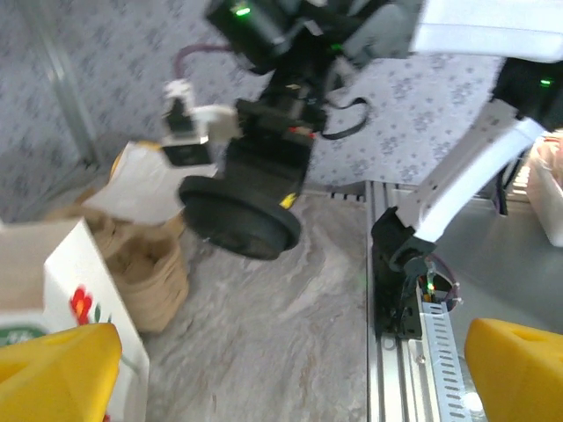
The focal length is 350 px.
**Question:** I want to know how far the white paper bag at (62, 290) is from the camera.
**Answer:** 28.6 centimetres

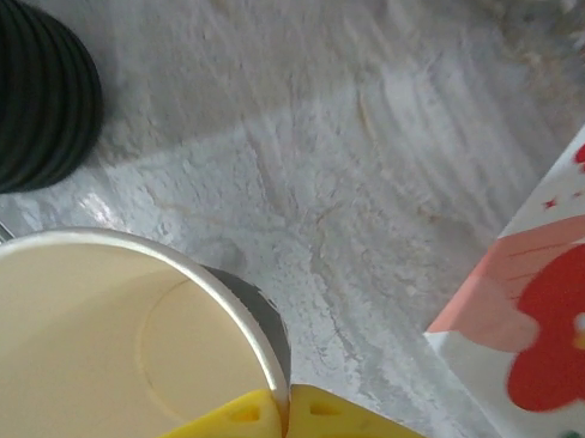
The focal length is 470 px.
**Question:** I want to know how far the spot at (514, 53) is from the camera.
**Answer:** 23.3 centimetres

